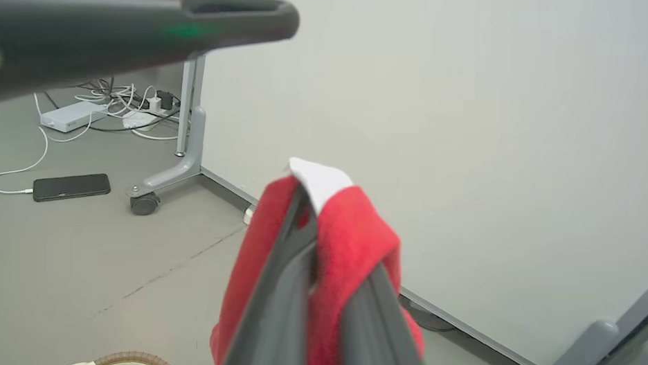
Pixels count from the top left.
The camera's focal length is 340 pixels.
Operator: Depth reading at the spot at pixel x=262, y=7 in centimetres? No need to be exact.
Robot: I'd say 11 centimetres.
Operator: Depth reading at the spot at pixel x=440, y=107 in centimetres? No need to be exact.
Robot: I'd say 58 centimetres.
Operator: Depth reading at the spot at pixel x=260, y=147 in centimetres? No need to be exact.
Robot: I'd say 81 centimetres.
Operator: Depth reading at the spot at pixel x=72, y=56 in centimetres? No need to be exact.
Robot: I'd say 8 centimetres.
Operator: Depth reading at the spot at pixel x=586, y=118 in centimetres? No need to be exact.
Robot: I'd say 49 centimetres.
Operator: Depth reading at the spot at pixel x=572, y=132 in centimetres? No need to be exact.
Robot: I'd say 50 centimetres.
